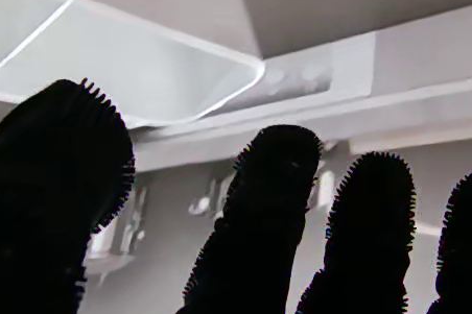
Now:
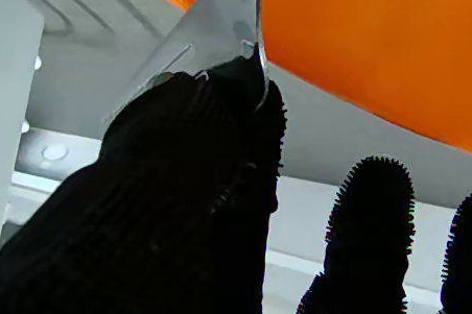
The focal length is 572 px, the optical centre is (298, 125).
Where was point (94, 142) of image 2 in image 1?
[235, 68]
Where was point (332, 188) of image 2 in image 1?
out of view
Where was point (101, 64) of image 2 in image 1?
out of view
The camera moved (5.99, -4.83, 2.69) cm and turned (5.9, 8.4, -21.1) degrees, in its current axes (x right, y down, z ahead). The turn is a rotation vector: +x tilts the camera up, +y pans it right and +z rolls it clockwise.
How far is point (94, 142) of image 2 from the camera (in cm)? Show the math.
Match in image 1: (235, 68)
Lens distortion: small
Without the rotation = (235, 68) rotated by (-5.9, -8.4, 21.1) degrees = (165, 91)
Shift in x = 165 - 94 = 71 px
Pixels from centre = 165 - 298 = -133 px
Depth = (focal length * move right - pixels from centre * move ahead) / shift = (572 * 5.99 - (-133) * 2.69) / 71 = (3426.28 - (-357.77)) / 71 = 3784.05 / 71 = 53.3 cm
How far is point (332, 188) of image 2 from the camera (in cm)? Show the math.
Match in image 1: out of view, so can't triangulate
Depth by eye ~ 41.5 cm
